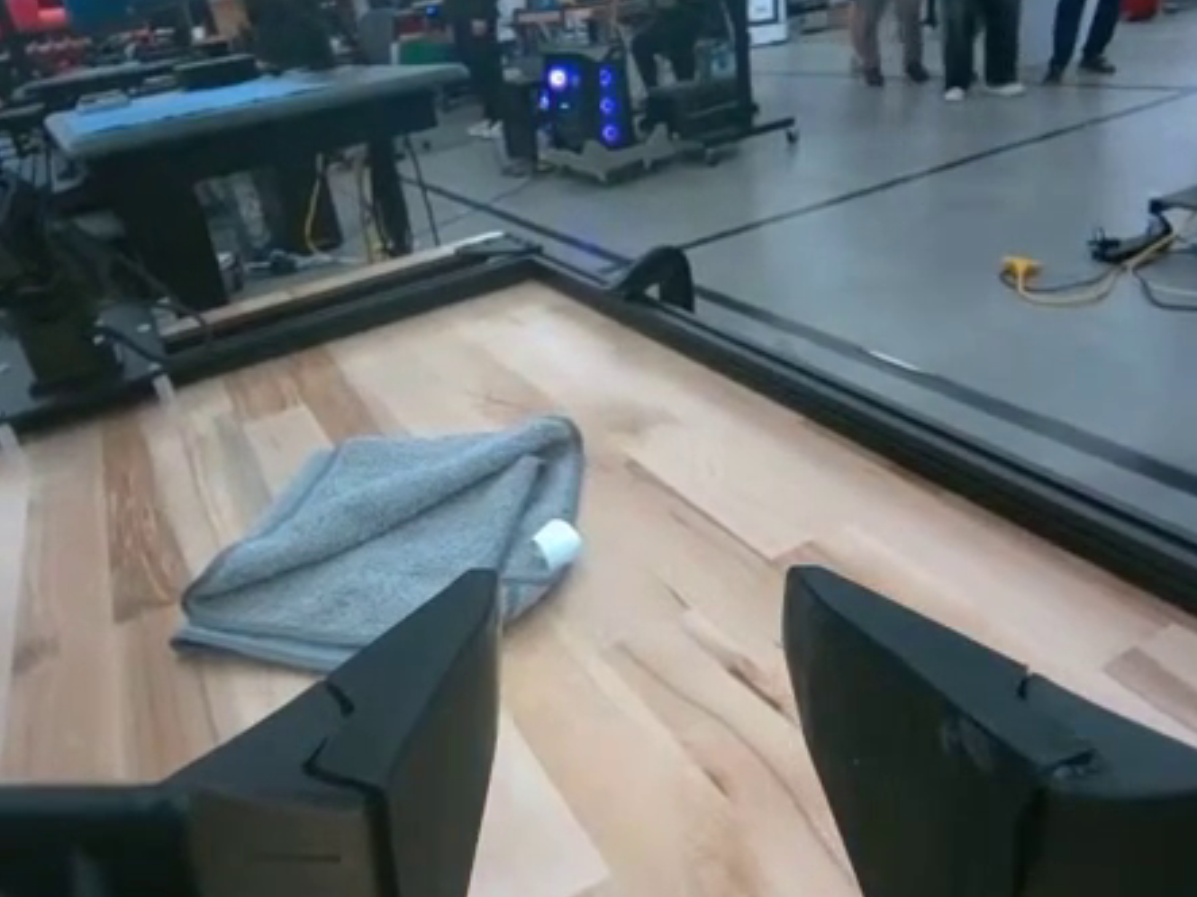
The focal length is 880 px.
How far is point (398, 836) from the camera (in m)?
0.064
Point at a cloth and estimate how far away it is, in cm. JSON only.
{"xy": [403, 511], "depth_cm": 42.3}
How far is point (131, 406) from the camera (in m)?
0.641
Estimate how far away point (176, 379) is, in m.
0.661
